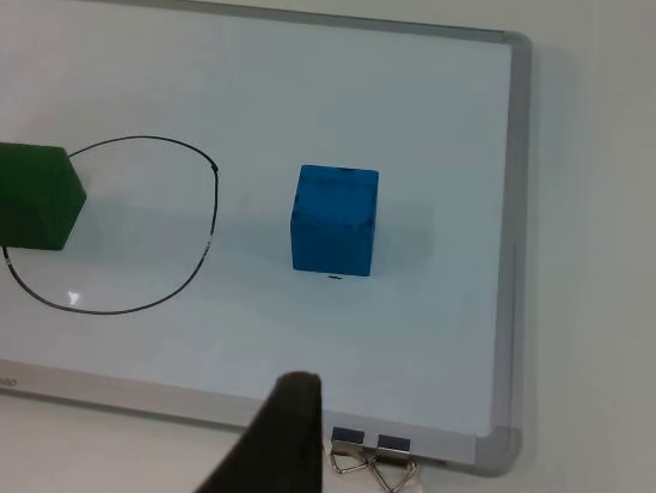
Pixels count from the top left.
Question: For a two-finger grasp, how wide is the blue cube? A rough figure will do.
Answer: 5 cm

